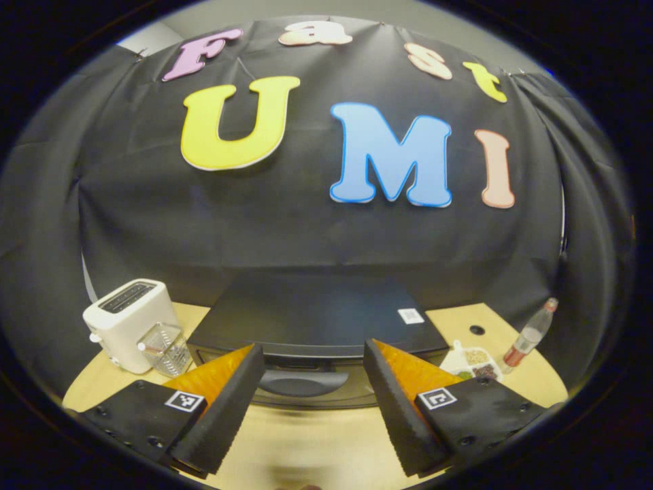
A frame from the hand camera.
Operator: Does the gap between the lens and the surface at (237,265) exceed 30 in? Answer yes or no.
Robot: no
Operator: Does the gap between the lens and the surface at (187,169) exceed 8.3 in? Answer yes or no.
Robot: yes
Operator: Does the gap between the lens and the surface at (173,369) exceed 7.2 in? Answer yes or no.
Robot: yes
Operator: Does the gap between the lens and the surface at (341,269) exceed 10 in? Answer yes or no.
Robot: yes
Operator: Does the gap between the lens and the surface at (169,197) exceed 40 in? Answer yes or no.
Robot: no
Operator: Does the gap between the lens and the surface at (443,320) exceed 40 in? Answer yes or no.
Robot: no
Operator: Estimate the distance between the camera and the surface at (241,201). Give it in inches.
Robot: 19.7 in
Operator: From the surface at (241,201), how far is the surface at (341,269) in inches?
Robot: 12.7 in
